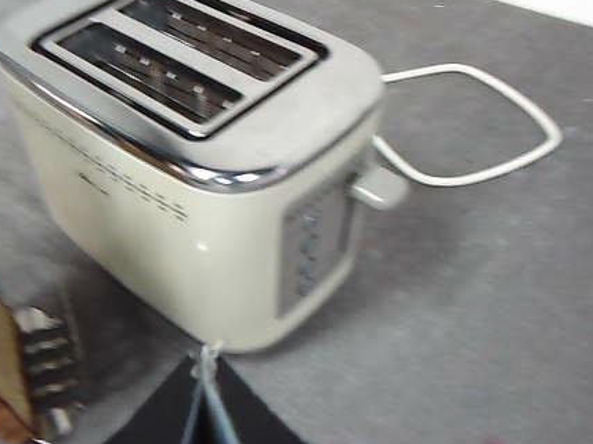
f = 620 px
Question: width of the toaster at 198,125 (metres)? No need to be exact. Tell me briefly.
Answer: For the toaster at 198,125, the width is 0.29 m.

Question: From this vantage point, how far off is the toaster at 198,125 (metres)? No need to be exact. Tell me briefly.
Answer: In this image, the depth of the toaster at 198,125 is roughly 0.34 m.

